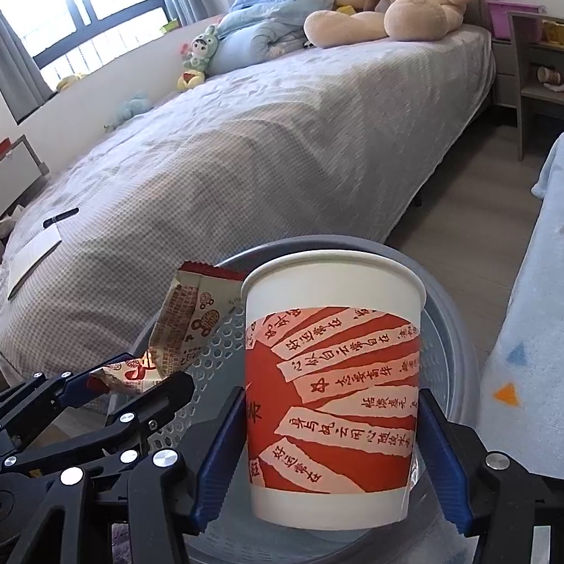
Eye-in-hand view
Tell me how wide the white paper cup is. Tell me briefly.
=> About 5.3 centimeters.
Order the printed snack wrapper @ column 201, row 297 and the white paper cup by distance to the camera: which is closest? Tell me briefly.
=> Closer: the white paper cup
